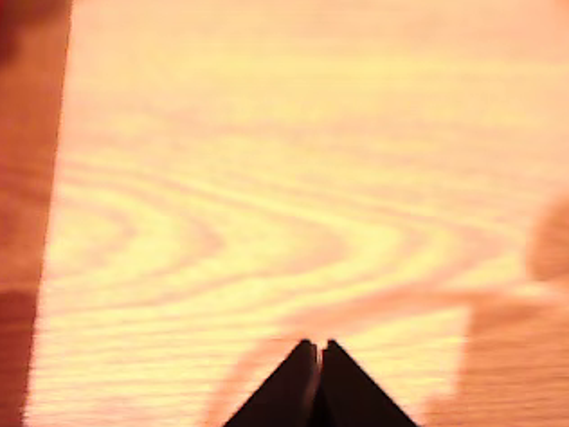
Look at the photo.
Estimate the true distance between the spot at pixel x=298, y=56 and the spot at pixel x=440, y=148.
About 6.0 centimetres
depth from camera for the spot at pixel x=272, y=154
About 27.4 centimetres
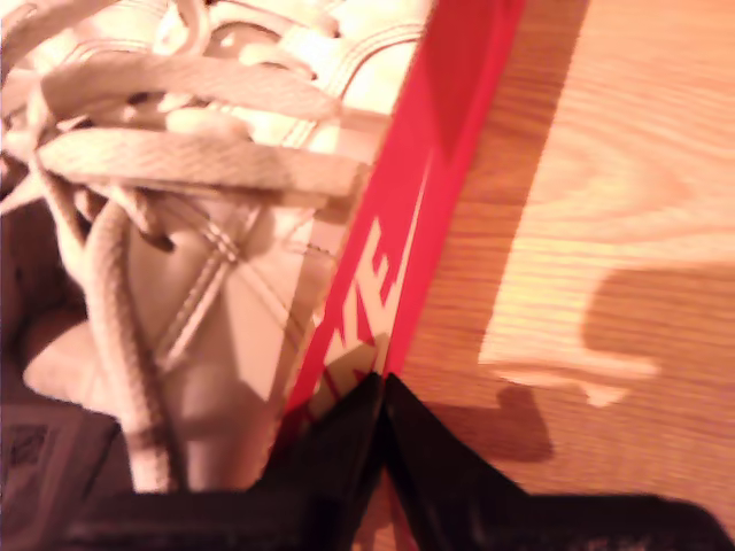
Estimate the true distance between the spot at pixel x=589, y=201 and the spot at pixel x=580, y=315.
About 3.9 centimetres
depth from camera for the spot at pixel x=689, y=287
About 15.9 centimetres
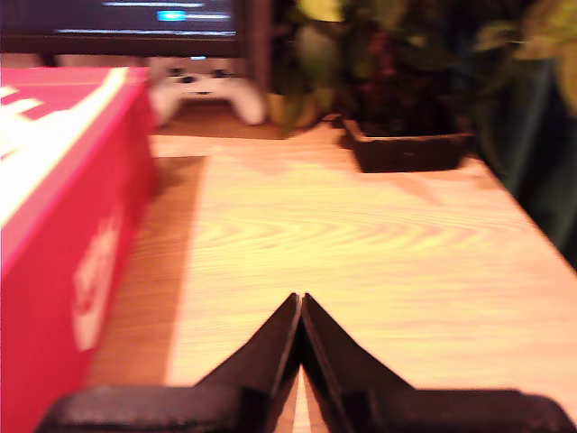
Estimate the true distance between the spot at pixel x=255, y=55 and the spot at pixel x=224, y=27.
About 11.3 centimetres
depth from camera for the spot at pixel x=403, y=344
About 26.7 centimetres
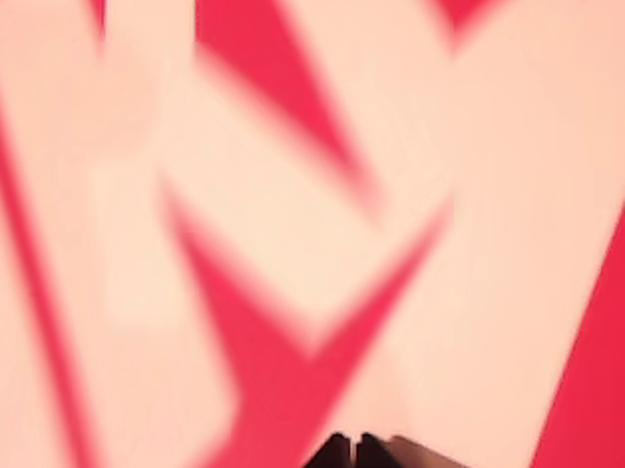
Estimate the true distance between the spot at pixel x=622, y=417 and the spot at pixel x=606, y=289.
About 2.0 centimetres
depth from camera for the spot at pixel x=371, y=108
About 16.3 centimetres
